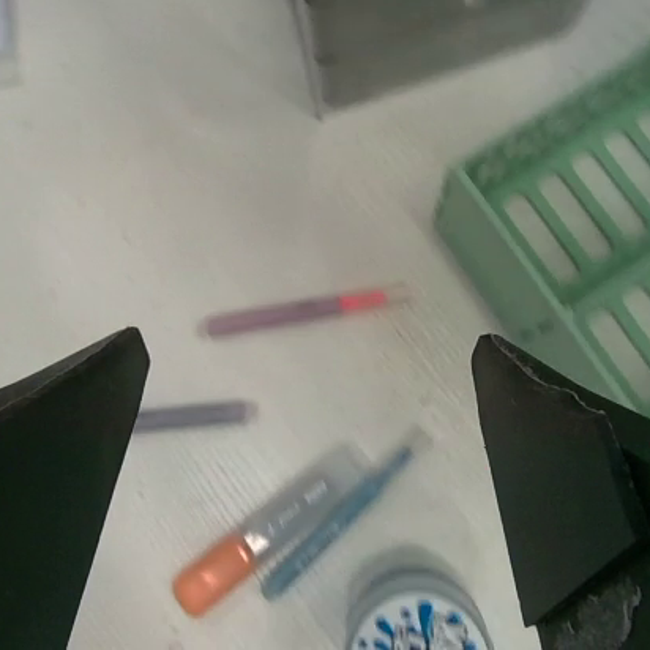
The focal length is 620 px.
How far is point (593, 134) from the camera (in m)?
0.358
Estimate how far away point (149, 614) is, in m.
0.327
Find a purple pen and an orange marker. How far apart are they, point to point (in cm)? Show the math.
Purple pen: pixel (294, 313), depth ≈ 34.9 cm
Orange marker: pixel (254, 543), depth ≈ 32.3 cm
Difference across the image ≈ 12.1 cm
Depth difference = 34.9 - 32.3 = 2.6 cm
Distance = √(difference across the image² + depth difference²) = √(12.1² + 2.6²) = 12.4 cm
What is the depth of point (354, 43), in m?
0.312
